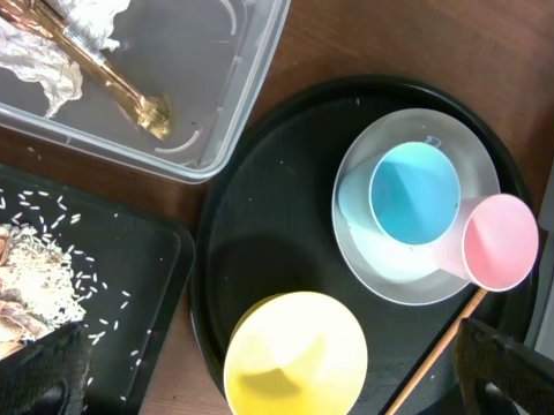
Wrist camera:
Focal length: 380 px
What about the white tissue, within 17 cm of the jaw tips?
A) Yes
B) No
B) No

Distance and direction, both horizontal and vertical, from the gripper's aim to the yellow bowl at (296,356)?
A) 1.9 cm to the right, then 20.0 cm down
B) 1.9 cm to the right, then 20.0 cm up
A) 1.9 cm to the right, then 20.0 cm down

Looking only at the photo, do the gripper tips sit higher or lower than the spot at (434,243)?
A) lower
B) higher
A) lower

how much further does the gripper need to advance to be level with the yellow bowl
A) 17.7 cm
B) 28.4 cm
A) 17.7 cm

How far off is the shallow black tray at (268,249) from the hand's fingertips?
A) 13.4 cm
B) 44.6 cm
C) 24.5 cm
C) 24.5 cm

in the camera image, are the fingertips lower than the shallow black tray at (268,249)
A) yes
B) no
A) yes

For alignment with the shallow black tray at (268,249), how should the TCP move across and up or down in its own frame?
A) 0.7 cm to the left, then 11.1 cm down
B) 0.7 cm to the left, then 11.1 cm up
A) 0.7 cm to the left, then 11.1 cm down

